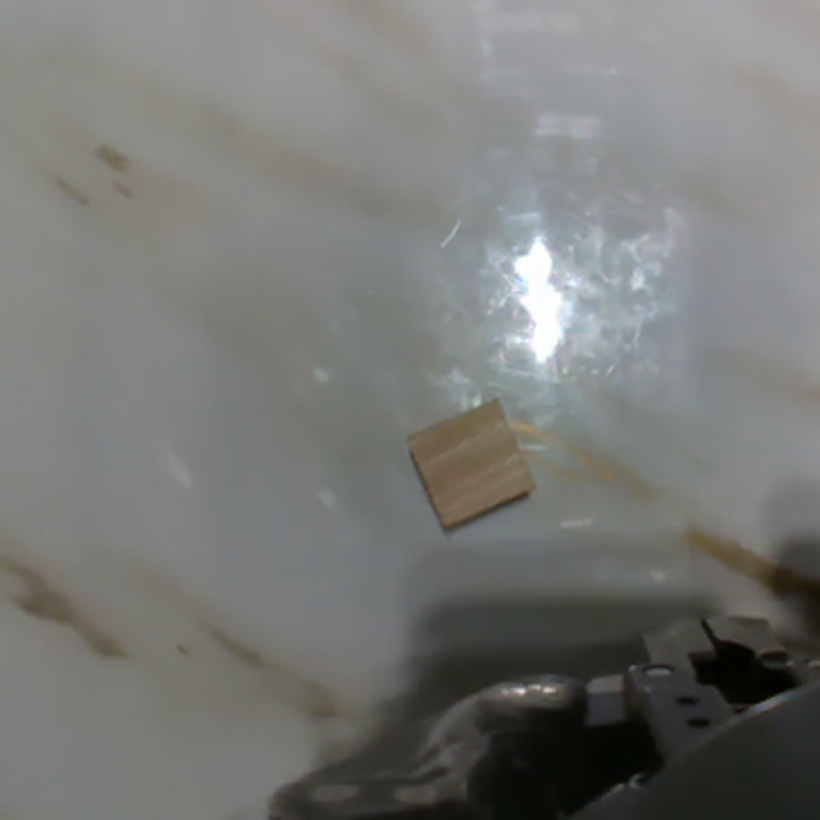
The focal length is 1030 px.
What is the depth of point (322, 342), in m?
0.335
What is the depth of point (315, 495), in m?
0.334
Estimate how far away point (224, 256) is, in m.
0.335
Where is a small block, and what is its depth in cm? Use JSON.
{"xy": [468, 452], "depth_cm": 33.5}
